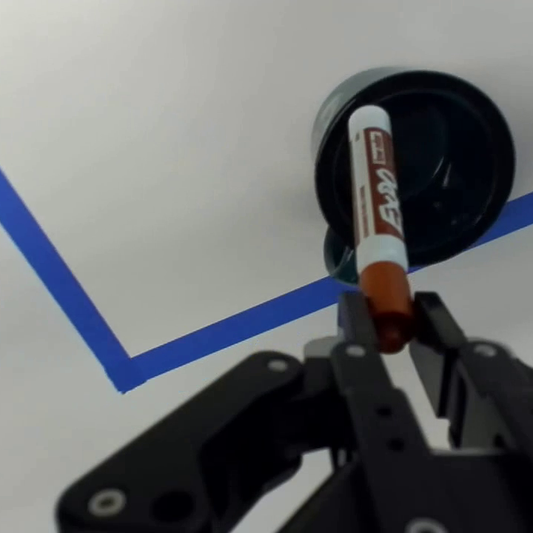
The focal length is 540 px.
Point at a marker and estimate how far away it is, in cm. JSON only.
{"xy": [377, 181], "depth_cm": 21.4}
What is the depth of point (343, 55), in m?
0.341
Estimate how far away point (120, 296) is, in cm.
40.6
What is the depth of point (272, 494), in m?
0.505
